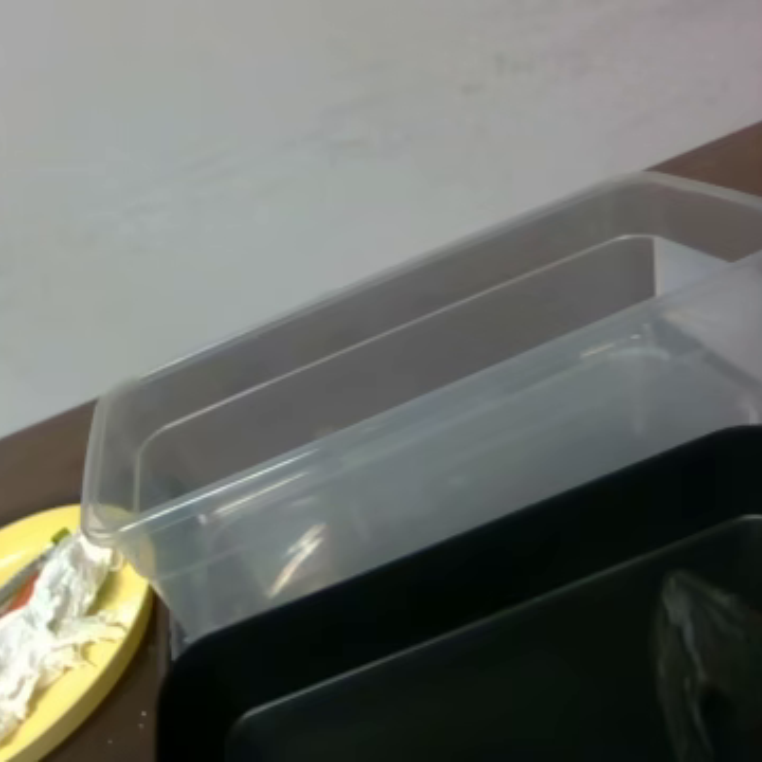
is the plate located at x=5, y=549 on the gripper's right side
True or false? False
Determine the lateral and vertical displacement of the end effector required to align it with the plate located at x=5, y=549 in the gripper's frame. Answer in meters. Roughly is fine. 0.19 meters left, 0.21 meters down
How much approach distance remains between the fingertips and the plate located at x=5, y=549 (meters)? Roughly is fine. 0.28 meters
